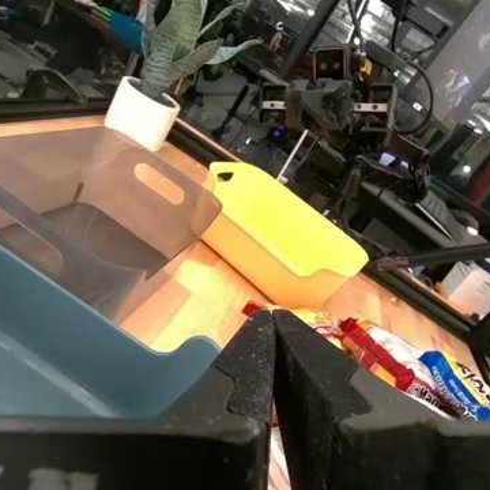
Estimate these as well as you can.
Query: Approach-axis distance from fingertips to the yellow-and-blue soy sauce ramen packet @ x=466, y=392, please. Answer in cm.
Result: Looks like 18.9cm.
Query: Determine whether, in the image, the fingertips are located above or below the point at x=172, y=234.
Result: In the image, the fingertips are below the point at x=172, y=234.
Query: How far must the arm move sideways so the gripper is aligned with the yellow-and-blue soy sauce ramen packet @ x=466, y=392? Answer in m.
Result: My estimate is 0.177m to the right.
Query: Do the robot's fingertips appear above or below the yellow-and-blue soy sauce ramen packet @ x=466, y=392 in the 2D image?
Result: In the 2D image, the robot's fingertips are above the yellow-and-blue soy sauce ramen packet @ x=466, y=392.
